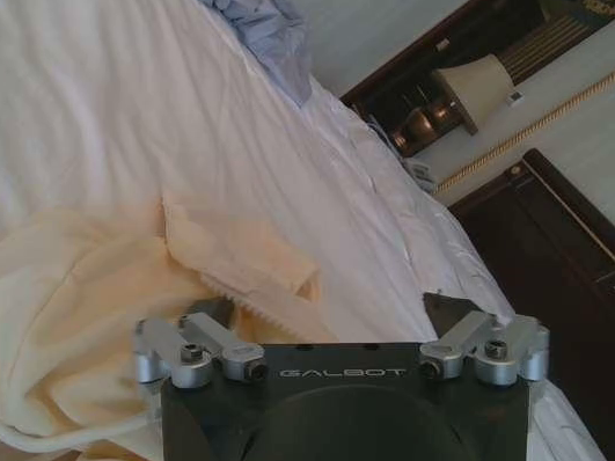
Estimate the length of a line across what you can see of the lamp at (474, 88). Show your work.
Physical span ≈ 32.6 cm
Edge pixels: (451, 104), (504, 69)
Span in pixels = √((504 - 451)² + (104 - 69)²) = 64 px
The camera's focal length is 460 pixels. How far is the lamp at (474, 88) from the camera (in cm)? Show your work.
Depth = focal length × physical span / span in pixels = 460 × 32.6 / 64 = 234.3 cm
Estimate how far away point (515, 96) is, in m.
2.636
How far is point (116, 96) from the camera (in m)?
0.395
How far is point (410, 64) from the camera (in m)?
3.613
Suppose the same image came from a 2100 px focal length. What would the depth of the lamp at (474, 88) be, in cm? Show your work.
Depth = focal length × physical span / span in pixels = 2100 × 32.6 / 64 = 1069.7 cm
